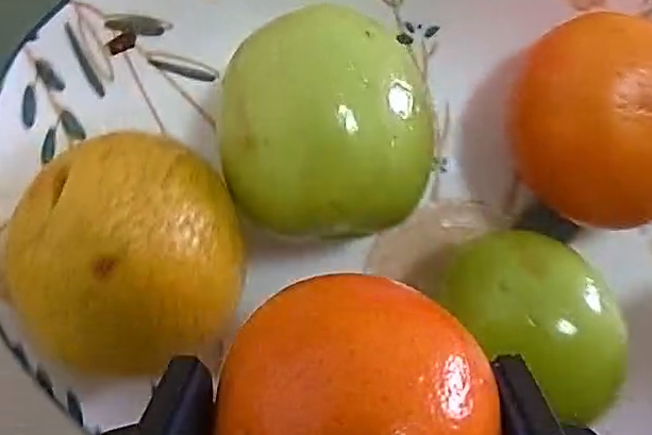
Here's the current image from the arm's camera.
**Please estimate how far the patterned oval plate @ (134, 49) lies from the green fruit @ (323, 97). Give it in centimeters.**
7.1 centimeters

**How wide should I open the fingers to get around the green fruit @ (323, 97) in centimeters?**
5.2 centimeters

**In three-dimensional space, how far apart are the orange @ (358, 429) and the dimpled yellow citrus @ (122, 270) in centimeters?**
6.7 centimeters

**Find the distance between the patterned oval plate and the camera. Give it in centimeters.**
18.3 centimeters

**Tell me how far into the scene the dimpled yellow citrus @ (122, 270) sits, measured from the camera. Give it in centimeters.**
13.0 centimeters

